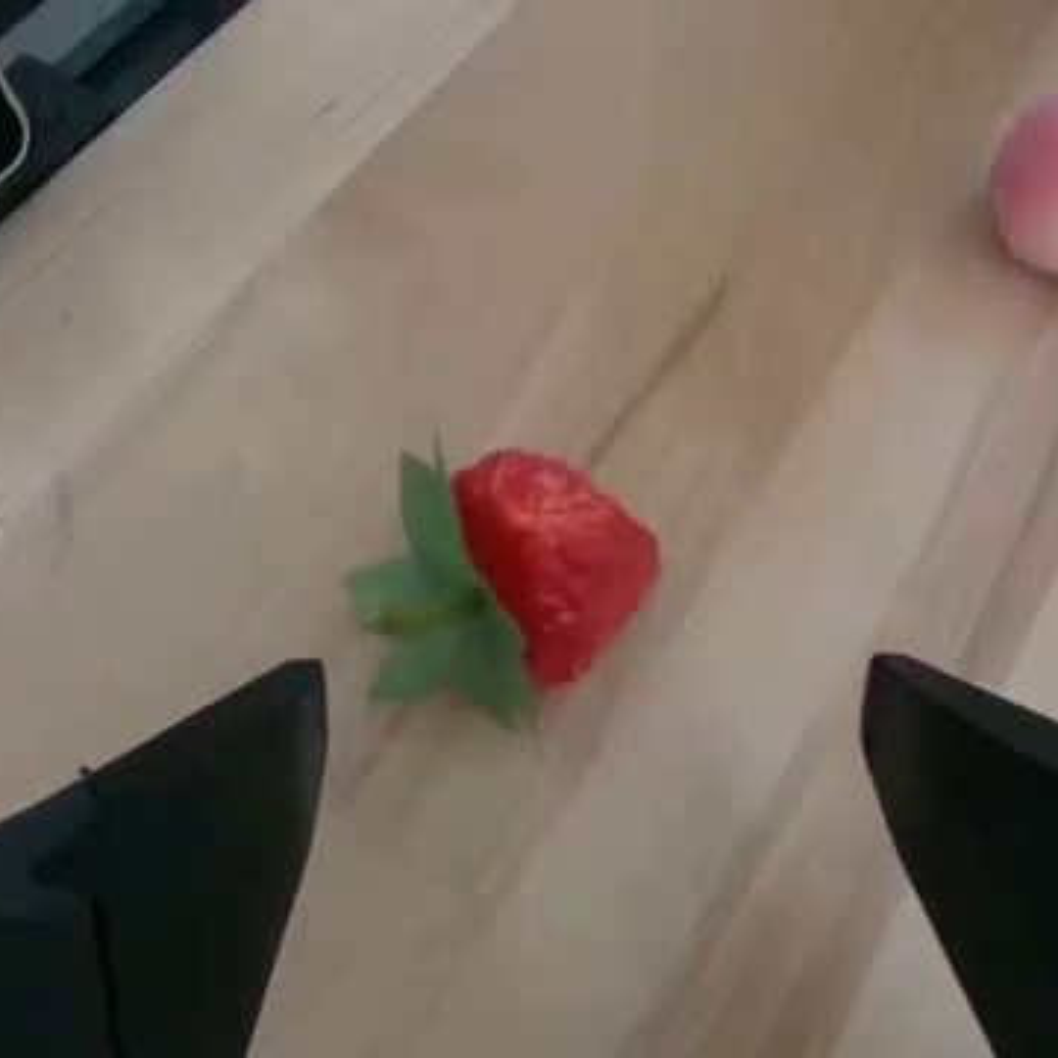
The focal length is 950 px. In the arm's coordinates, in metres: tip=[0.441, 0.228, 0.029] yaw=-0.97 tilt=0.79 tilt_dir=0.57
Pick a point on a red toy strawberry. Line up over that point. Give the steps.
Red toy strawberry: pixel (551, 559)
Going straight down, the gripper lands at: (568, 750)
Gap right in the image ≈ -0.004 m
Gap up in the image ≈ 0.019 m
Image right, in the arm's axes = (cos(yaw), sin(yaw)) = (cos(-0.97), sin(-0.97)) = (0.565, -0.825)
Image up, in the arm's axes = (-sin(yaw), cos(yaw)) = (0.825, 0.565)
Move = gap right * image right + gap up * image up = -0.004 * (0.565, -0.825) + 0.019 * (0.825, 0.565) = (0.013, 0.014) m
Target = tip + move = (0.441, 0.228) + (0.013, 0.014) = (0.454, 0.242) m
Distance to move = sqrt(0.013^2 + 0.014^2) = 0.019 m
Lined up already (within 0.02 m)? 0.019 < 0.02, so yes
